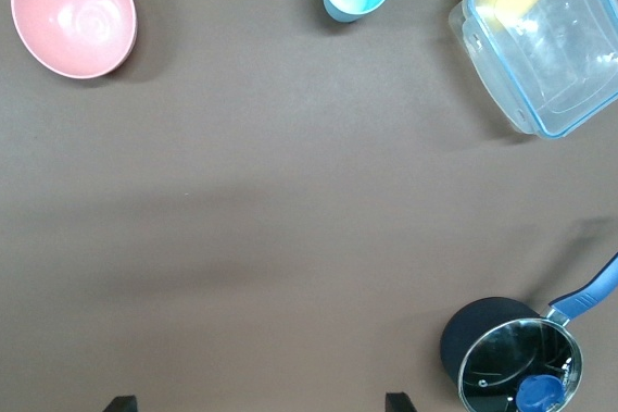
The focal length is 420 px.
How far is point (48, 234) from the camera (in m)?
0.587
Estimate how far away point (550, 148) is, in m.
0.568
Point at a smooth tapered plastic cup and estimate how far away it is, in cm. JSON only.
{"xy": [348, 2], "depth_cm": 51.1}
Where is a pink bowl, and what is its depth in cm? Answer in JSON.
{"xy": [77, 27], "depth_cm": 50.7}
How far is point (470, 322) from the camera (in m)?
0.592
